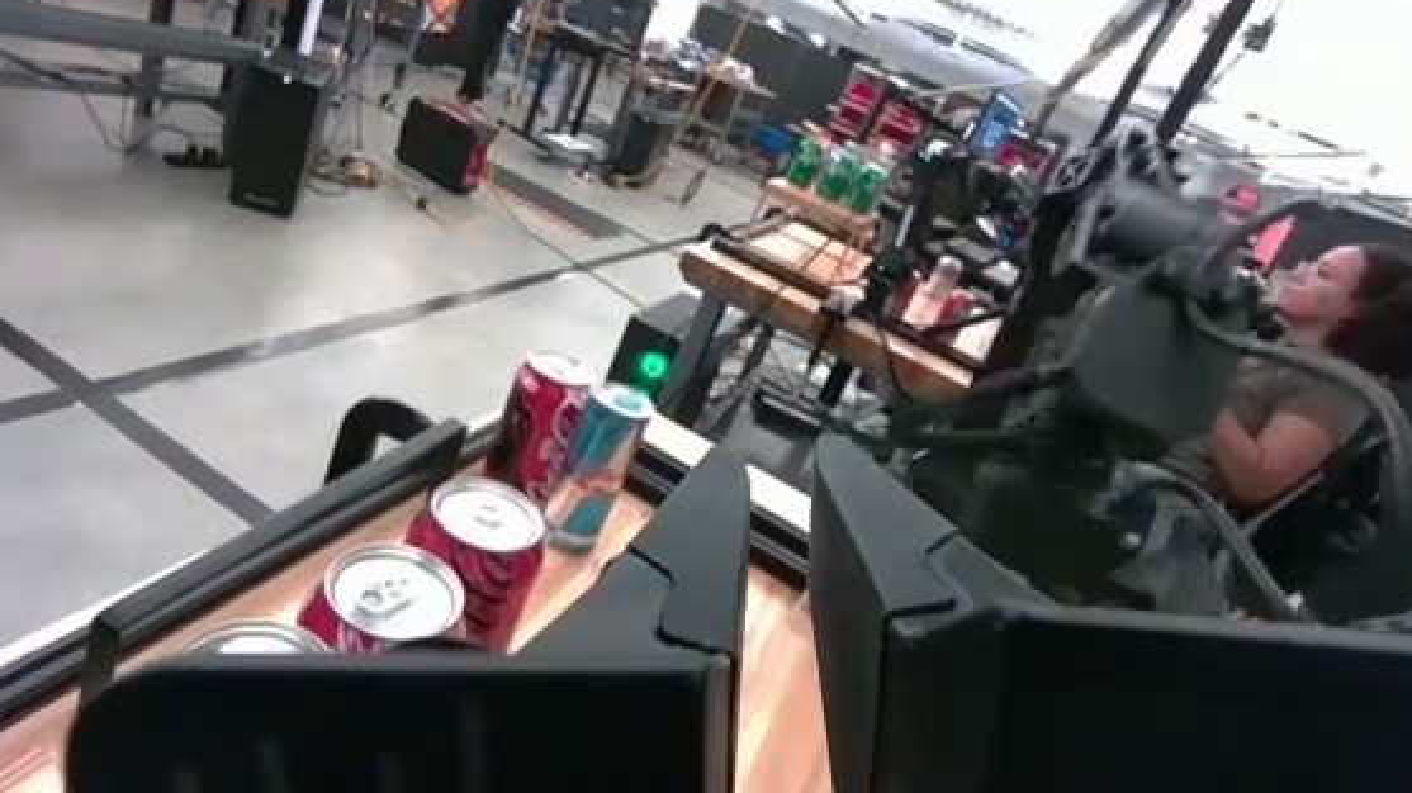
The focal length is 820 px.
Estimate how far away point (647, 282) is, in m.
4.388
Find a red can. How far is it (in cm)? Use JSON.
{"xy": [553, 378], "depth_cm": 66.3}
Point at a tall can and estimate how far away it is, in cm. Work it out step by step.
Position in the image: (614, 416)
Edge pixels: (562, 547), (628, 388)
Size in pixels = √((628 − 562)² + (547 − 388)²) = 172 px
Actual size ≈ 14.1 cm
Depth = focal length × actual size ÷ size in pixels = 820 × 14.1 ÷ 172 = 67.2 cm
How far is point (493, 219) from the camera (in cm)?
443.1
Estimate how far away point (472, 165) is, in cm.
451.4
